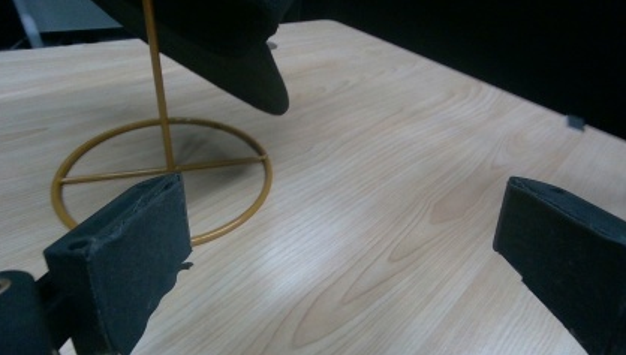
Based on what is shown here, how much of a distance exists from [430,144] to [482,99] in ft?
0.640

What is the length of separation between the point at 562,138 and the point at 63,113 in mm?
569

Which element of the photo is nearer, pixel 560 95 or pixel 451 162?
pixel 451 162

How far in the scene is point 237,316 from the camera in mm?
178

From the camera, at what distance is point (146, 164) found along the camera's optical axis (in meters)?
0.265

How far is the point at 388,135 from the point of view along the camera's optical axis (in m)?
0.358

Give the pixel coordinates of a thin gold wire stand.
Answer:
(160,102)

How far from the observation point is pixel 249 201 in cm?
24.8

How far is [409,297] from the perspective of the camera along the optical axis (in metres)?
0.203

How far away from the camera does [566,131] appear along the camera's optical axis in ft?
1.430

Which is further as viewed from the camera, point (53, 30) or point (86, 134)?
point (53, 30)

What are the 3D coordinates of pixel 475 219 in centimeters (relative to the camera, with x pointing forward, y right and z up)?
(27.0, 13.5, -3.5)

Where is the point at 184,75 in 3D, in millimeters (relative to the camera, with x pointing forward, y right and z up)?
(402, -159, 127)

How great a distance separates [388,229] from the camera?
246 mm

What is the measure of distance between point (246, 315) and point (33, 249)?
13.5 cm

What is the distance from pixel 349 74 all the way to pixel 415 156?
0.207 meters

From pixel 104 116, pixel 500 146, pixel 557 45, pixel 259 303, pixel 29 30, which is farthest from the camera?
pixel 29 30

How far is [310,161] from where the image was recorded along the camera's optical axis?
0.301 meters
